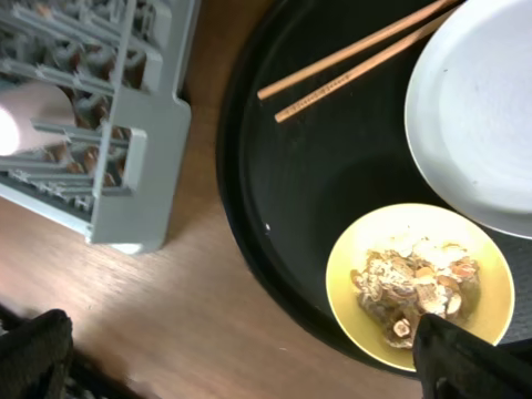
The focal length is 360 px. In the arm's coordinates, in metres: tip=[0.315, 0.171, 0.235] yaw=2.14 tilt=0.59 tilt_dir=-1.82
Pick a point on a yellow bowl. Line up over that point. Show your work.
Yellow bowl: at (429, 221)
Where the gripper would land: (350, 240)
Gap right in the picture ≈ 0.054 m
Gap up in the picture ≈ 0.016 m
Picture right, in the arm's axes = (cos(yaw), sin(yaw)) = (cos(2.14), sin(2.14)) = (-0.539, 0.842)
Picture up, in the arm's axes = (-sin(yaw), cos(yaw)) = (-0.842, -0.539)
Move = gap right * picture right + gap up * picture up = 0.054 * (-0.539, 0.842) + 0.016 * (-0.842, -0.539) = (-0.043, 0.037) m
Target = tip + move = (0.315, 0.171) + (-0.043, 0.037) = (0.272, 0.208) m
Length of the move = sqrt((-0.043)^2 + 0.037^2) = 0.057 m
Lined up to begin with (within 0.02 m)? 0.057 >= 0.02, so no
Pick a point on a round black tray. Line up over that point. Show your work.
Round black tray: at (318, 167)
Where the gripper would land: (350, 240)
Gap right in the picture ≈ -0.034 m
Gap up in the picture ≈ 0.060 m
Picture right, in the arm's axes = (cos(yaw), sin(yaw)) = (cos(2.14), sin(2.14)) = (-0.539, 0.842)
Picture up, in the arm's axes = (-sin(yaw), cos(yaw)) = (-0.842, -0.539)
Move = gap right * picture right + gap up * picture up = -0.034 * (-0.539, 0.842) + 0.060 * (-0.842, -0.539) = (-0.032, -0.061) m
Target = tip + move = (0.315, 0.171) + (-0.032, -0.061) = (0.283, 0.110) m
Length of the move = sqrt((-0.032)^2 + (-0.061)^2) = 0.069 m
Lined up to begin with (within 0.02 m)? 0.069 >= 0.02, so no
